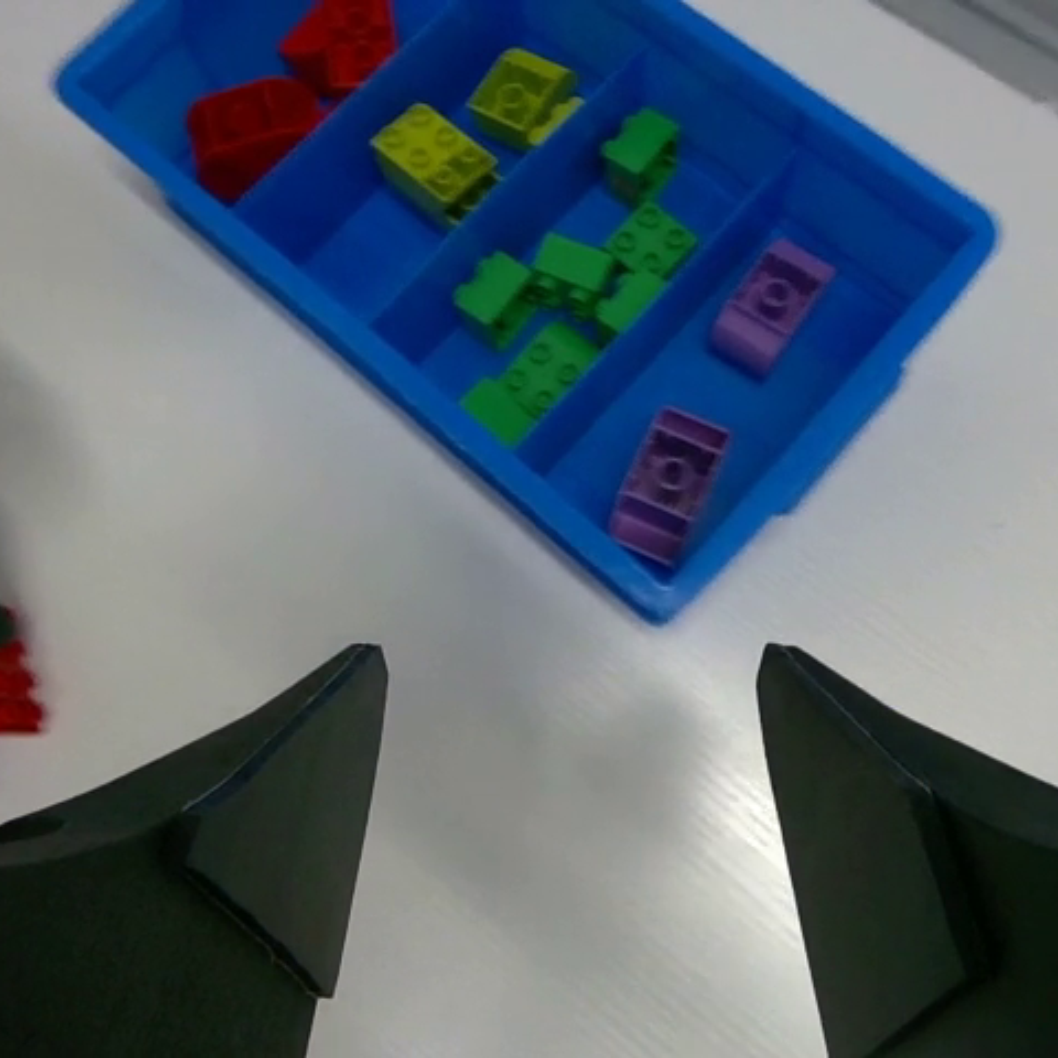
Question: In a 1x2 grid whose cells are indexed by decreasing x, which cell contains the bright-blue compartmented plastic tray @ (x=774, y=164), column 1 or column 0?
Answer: column 0

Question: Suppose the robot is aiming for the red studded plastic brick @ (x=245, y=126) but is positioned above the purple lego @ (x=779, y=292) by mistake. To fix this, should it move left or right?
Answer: left

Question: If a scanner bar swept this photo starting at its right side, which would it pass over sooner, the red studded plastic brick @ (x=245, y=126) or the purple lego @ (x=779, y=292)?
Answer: the purple lego

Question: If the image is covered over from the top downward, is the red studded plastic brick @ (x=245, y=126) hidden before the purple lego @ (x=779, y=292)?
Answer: yes

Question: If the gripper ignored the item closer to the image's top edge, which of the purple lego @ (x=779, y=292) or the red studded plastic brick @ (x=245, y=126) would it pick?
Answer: the purple lego

